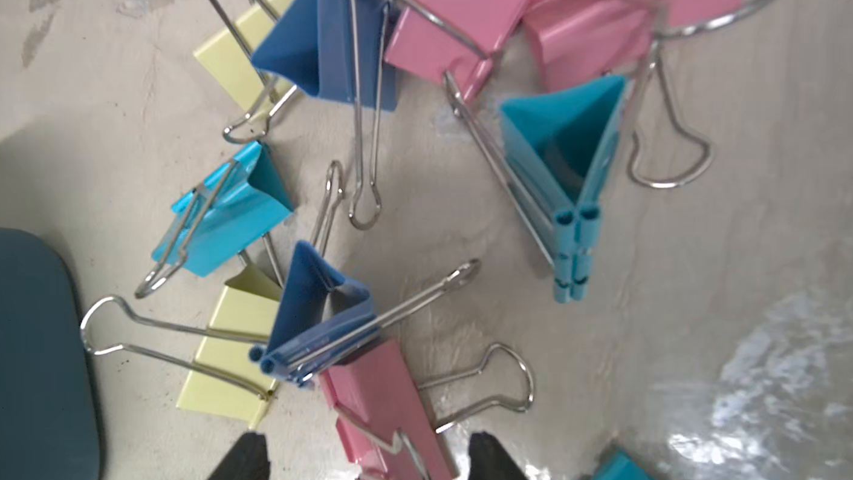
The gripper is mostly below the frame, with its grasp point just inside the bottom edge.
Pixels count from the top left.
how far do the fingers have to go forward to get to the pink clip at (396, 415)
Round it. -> 3 cm
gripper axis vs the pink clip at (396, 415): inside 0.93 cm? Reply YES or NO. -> NO
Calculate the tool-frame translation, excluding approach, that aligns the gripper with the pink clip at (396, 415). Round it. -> right: 1 cm, then down: 2 cm
